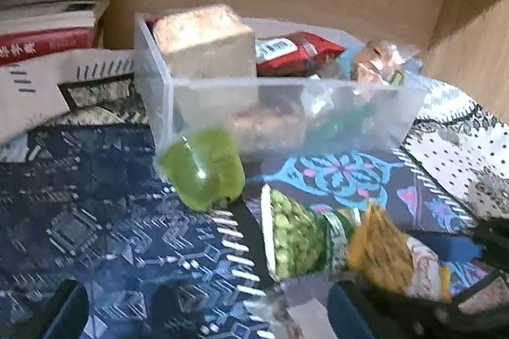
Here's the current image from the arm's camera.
Input: In a horizontally flipped copy of this photo, which side of the yellow-edged snack mix packet at x=381, y=255 would the green jelly cup be on: right or left?
Output: right
Input: In a horizontally flipped copy of this image, which side of the yellow-edged snack mix packet at x=381, y=255 would the green jelly cup be on, right or left?
Output: right
Input: In standard pixel coordinates, does the red packet at x=295, y=53 have a smaller x-coordinate than the tan block at x=209, y=40?
Output: no
Input: If a scanner read this picture from top to bottom, which of the yellow-edged snack mix packet at x=381, y=255 or the green jelly cup would get scanned last?
Output: the yellow-edged snack mix packet
Input: Would shifting the red packet at x=295, y=53 a little to the left in the picture bring it closer to the tan block at x=209, y=40 there?
Output: yes
